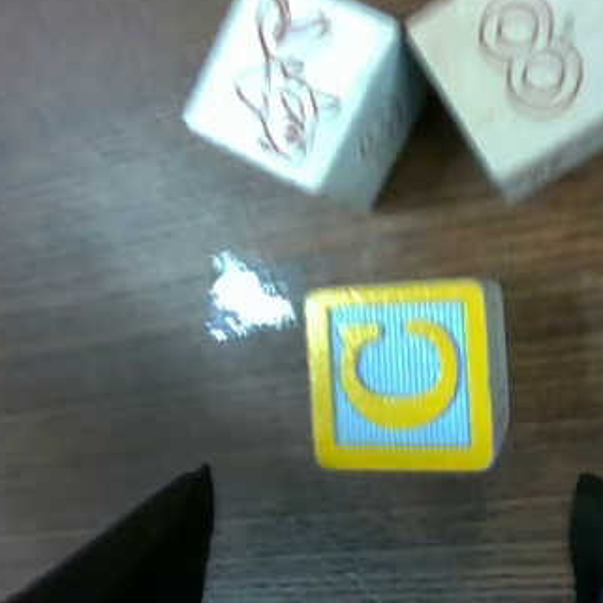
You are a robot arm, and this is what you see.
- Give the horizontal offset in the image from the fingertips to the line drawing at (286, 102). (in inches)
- left by 0.7in
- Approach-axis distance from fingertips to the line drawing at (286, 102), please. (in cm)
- 3.2cm
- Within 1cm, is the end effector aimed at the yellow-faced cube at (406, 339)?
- nope
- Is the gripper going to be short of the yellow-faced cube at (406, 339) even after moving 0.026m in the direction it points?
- nope
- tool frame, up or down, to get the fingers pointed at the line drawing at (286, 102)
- up
